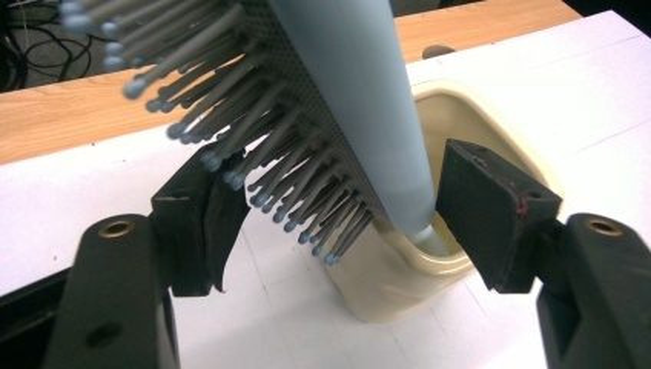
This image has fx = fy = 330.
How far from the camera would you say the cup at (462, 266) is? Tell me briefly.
Roughly 113 mm from the viewpoint.
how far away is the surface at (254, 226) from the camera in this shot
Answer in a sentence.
I'd estimate 228 mm.
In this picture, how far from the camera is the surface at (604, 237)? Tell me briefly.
Estimated at 69 mm.
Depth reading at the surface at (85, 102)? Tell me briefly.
Roughly 292 mm from the viewpoint.
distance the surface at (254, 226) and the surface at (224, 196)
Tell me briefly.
Looks like 144 mm.
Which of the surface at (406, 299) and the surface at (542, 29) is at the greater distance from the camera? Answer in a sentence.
The more distant is the surface at (542, 29).
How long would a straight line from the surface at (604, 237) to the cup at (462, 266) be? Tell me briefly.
Just about 49 mm.
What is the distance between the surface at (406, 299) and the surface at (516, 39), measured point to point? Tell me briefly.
Straight line: 369 mm.
